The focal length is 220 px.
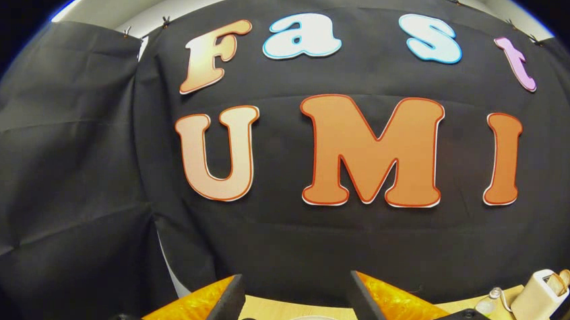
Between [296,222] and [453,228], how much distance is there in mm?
424

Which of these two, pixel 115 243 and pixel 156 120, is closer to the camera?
pixel 115 243

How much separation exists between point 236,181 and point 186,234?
17.61 inches

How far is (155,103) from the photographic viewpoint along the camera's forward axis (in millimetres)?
775

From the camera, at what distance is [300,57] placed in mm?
536

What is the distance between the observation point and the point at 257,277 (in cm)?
63.5

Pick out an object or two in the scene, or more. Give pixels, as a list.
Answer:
- wooden spoon [564,276]
- chopstick holder [537,306]

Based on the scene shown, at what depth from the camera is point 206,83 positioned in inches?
25.27

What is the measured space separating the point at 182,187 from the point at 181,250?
1.125ft

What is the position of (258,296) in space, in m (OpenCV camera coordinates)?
(-0.107, 0.569, 0.645)

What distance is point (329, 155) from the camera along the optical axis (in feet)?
1.66

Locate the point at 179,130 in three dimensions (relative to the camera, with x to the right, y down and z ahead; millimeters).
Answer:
(-367, -130, 687)

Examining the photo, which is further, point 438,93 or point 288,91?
point 288,91

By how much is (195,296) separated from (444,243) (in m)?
0.57

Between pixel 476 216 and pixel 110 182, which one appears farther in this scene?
pixel 110 182

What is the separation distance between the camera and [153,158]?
76.7 cm

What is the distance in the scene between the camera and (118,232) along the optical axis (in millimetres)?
571

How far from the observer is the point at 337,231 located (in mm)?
508
